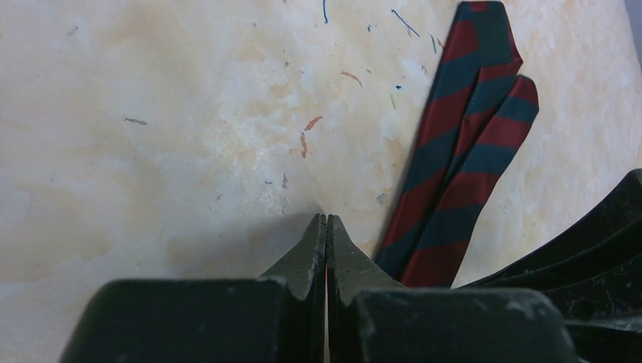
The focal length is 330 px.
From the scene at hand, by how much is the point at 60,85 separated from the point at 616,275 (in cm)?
20.7

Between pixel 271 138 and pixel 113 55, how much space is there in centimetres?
6.3

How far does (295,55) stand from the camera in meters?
0.15

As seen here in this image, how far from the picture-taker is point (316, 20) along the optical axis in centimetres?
15.6

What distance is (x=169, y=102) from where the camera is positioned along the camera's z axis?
0.395 ft

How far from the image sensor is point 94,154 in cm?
10.8

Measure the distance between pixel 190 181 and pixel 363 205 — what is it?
0.279 feet

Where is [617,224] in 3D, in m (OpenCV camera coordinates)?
(0.117, 0.017, 0.130)

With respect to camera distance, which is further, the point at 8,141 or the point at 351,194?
the point at 351,194

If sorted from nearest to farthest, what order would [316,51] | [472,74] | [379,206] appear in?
[316,51], [379,206], [472,74]

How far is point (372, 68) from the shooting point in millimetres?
174

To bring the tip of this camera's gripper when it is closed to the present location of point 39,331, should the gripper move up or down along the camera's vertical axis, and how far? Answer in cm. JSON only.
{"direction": "down", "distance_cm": 2.7}

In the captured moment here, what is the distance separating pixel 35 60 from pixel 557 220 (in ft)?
1.18

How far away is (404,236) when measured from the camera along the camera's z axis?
18.1 centimetres

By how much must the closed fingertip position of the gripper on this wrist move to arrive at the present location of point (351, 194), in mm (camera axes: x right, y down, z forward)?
(13, -13, 17)

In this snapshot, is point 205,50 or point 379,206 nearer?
point 205,50

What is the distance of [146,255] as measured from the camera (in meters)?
0.12

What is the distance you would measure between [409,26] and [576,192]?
9.92 inches

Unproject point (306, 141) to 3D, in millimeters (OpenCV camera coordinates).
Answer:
(-9, -18, 152)

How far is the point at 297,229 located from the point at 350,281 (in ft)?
0.24

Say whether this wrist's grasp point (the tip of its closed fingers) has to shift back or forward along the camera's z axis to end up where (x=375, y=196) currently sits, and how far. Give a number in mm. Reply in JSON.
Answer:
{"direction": "forward", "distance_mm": 25}

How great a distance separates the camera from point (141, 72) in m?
0.12

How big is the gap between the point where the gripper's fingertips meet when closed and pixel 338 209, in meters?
0.01

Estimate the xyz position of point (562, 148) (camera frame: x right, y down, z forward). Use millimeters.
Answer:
(218, -30, 299)

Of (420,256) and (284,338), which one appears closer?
(284,338)

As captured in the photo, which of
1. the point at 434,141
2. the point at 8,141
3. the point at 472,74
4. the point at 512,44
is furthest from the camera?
the point at 512,44

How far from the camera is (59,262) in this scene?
0.10 metres
